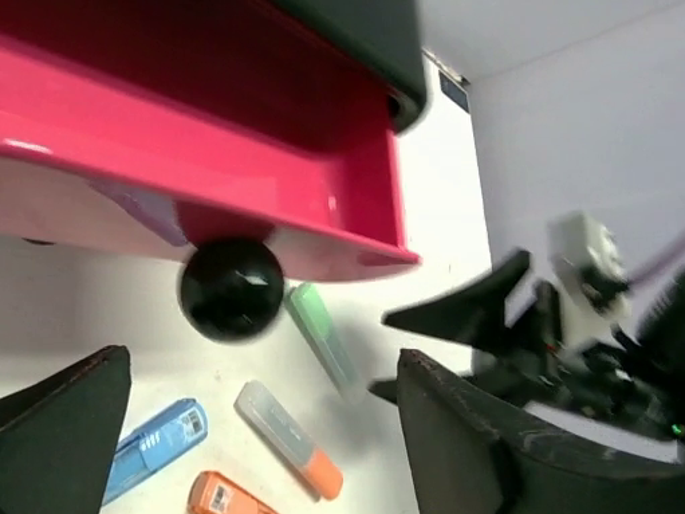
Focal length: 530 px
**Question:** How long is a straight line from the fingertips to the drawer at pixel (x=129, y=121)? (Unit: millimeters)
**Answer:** 81 millimeters

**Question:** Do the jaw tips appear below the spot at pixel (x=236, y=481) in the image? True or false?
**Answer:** false

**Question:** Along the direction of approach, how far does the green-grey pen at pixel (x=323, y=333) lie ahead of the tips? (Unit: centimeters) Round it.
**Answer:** 16 centimeters

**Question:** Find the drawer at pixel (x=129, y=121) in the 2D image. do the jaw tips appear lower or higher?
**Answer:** lower

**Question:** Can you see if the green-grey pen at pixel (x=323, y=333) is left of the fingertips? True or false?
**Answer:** false

